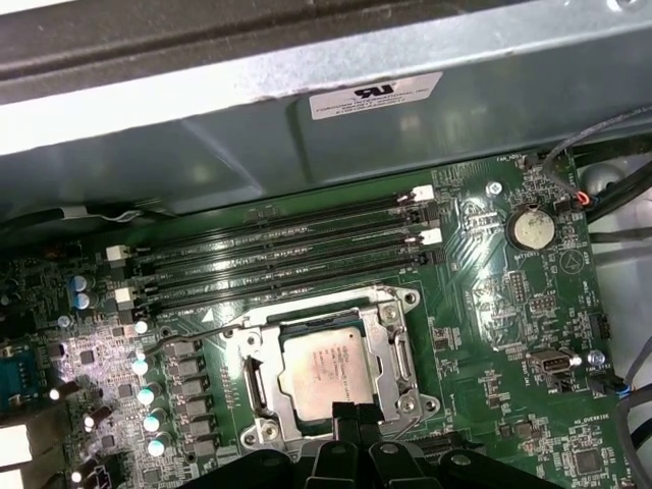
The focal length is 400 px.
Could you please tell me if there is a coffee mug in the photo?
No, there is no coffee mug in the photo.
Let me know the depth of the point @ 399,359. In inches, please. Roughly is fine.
8 in
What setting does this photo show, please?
The inside of a computer case
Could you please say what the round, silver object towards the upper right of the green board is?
A coin cell battery
